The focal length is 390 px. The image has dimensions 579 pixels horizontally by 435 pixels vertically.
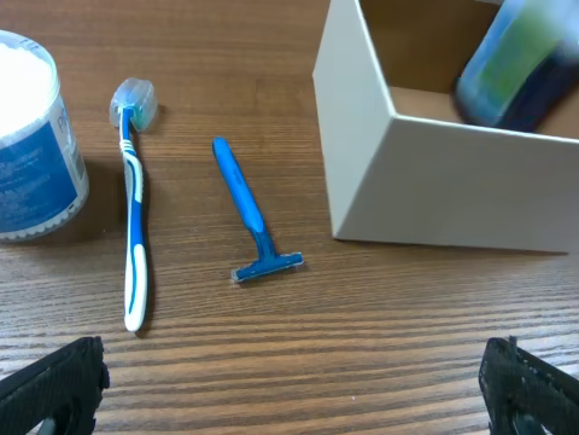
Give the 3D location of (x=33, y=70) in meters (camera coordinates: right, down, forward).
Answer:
(-0.126, -0.072, 0.193)

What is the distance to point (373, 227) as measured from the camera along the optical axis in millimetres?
252

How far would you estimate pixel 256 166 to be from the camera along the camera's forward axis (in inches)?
11.31

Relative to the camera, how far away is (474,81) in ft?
1.10

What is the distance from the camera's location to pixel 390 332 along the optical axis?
0.23 m

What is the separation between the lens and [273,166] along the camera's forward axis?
0.951ft

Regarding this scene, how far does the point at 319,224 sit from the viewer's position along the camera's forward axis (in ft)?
0.87

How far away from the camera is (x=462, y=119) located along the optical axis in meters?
0.36

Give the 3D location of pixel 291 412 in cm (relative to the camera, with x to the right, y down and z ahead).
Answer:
(0.1, 9.7, 19.3)

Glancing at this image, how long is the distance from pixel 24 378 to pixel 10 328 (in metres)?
0.16

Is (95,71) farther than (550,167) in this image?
Yes

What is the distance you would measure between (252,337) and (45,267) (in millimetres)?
121

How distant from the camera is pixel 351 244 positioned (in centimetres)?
26.0

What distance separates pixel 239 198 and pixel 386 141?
0.10 metres

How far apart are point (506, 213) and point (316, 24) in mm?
297

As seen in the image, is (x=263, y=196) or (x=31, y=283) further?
(x=263, y=196)

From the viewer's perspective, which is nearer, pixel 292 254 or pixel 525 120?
pixel 292 254

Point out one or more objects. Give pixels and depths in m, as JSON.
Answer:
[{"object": "tube", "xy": [524, 67], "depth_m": 0.285}]
